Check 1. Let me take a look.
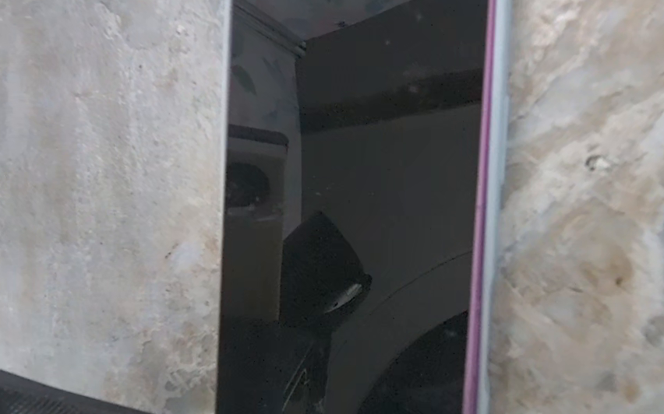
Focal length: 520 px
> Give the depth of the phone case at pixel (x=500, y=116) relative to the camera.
11.9 cm.
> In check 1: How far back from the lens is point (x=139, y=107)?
18.1 cm.
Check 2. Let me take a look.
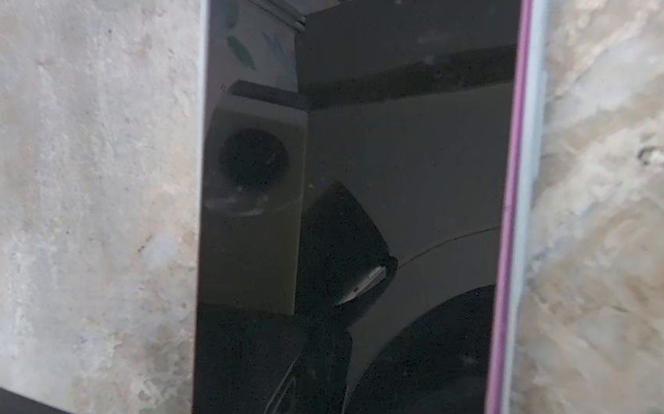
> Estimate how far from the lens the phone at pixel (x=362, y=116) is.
11.0 cm.
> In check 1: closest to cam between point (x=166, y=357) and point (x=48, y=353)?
Point (x=166, y=357).
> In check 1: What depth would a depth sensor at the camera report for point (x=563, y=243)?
11.5 cm.
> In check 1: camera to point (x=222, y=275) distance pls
15.7 cm.
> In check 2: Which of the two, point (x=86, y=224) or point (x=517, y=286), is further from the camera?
Point (x=86, y=224).
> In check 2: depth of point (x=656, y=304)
9.0 cm.
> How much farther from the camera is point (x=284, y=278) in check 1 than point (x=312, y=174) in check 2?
3.0 cm.
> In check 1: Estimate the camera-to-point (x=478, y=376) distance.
11.9 cm.
